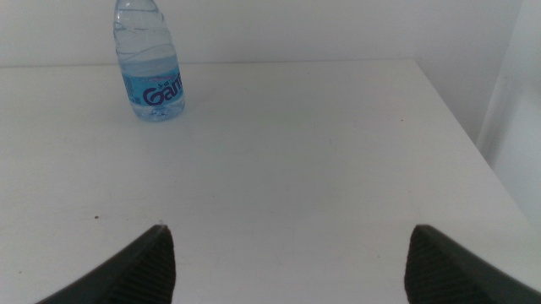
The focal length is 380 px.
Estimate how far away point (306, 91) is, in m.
0.53
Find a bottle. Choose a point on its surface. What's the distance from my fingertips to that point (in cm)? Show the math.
Where the fingertips would meet: at (291, 253), depth ~ 11.9 cm
Bottle: at (145, 47), depth ~ 42.5 cm
Ahead = object depth - fingertip depth = 42.5 - 11.9 = 30.6 cm
Right of the fingertips ~ -14.5 cm
Down from the fingertips ~ -14.7 cm
Total distance = sqrt(ahead**2 + right**2 + down**2) = sqrt(30.6**2 + (-14.5)**2 + (-14.7)**2) = 36.9 cm
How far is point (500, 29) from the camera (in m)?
0.58
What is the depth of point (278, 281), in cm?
28.0
